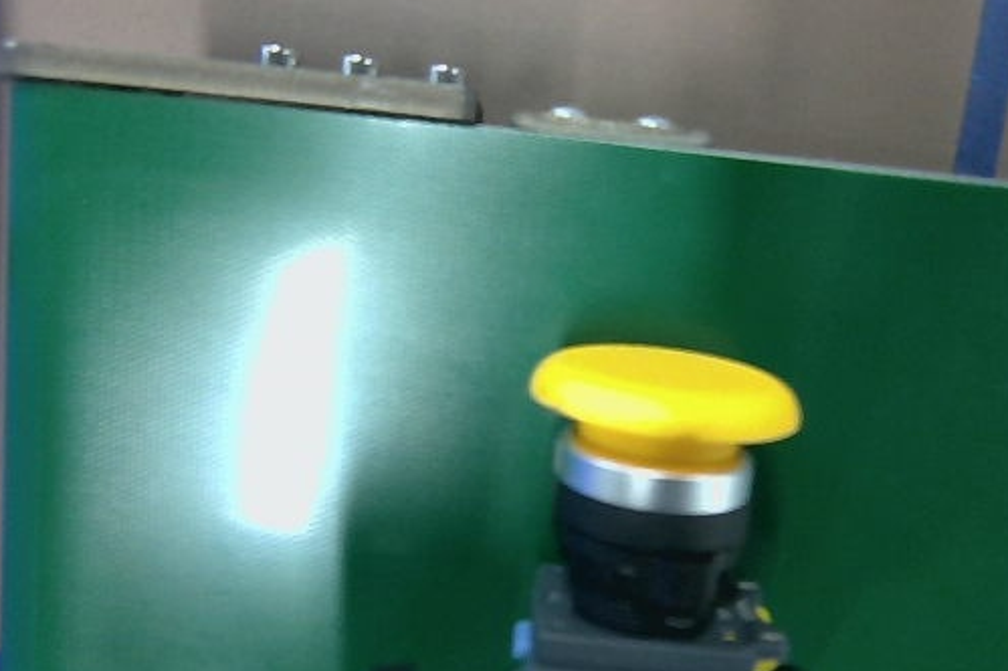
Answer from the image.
As far as I can tell, the yellow-capped button is 5in from the camera.
